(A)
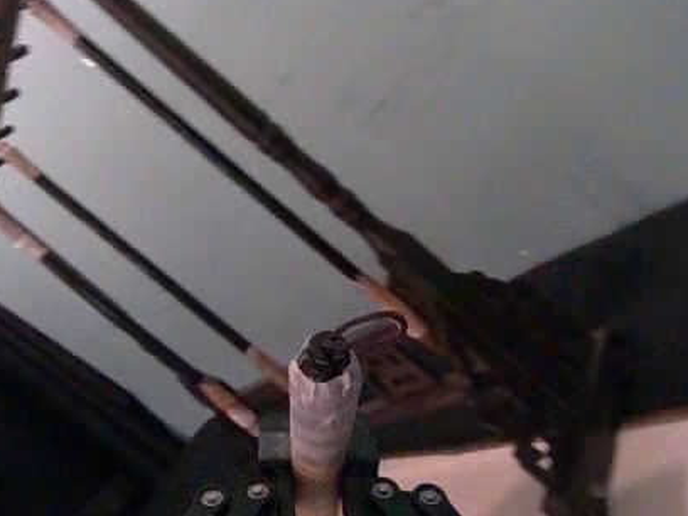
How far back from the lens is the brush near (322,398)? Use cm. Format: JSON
{"estimate_cm": 13.2}
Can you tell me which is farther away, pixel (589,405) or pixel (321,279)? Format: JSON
{"estimate": "pixel (321,279)"}
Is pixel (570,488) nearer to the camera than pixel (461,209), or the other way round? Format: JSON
{"estimate": "pixel (570,488)"}
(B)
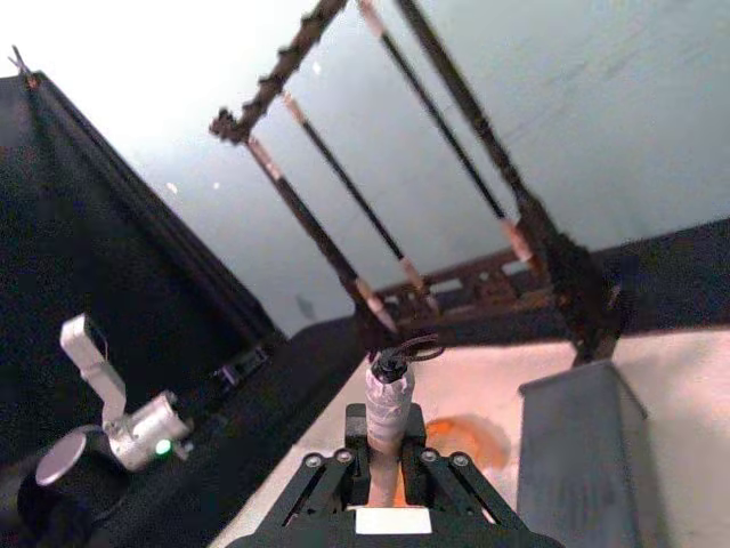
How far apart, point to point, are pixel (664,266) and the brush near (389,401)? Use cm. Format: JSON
{"estimate_cm": 37.5}
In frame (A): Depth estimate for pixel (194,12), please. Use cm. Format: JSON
{"estimate_cm": 44.6}
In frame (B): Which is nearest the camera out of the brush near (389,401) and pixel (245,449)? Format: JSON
{"estimate": "brush near (389,401)"}
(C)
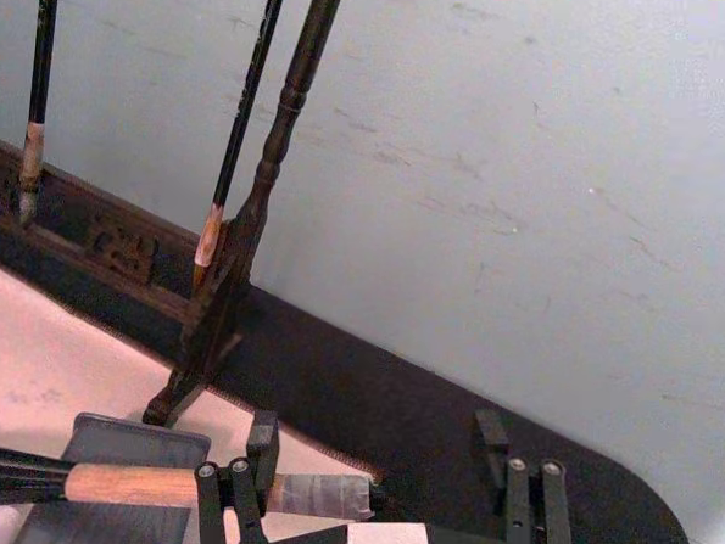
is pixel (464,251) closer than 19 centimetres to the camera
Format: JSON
{"estimate": false}
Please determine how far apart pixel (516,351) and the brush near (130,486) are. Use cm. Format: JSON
{"estimate_cm": 34.2}
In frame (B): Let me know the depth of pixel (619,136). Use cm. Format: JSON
{"estimate_cm": 41.2}
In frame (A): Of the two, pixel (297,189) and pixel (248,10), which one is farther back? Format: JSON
{"estimate": "pixel (297,189)"}
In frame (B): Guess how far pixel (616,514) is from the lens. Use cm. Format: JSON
{"estimate_cm": 19.8}
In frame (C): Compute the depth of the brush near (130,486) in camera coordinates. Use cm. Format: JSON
{"estimate_cm": 17.3}
